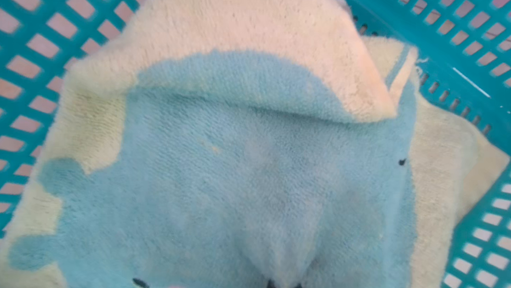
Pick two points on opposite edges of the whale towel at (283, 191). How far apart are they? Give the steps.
Actual span ≈ 20.1 cm
Edge pixels: (63, 83), (444, 271)
Span in pixels = √((444 - 63)² + (271 - 83)²) = 425 px
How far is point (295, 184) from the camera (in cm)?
10.0
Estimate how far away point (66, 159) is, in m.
0.10
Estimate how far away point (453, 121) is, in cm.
15.0
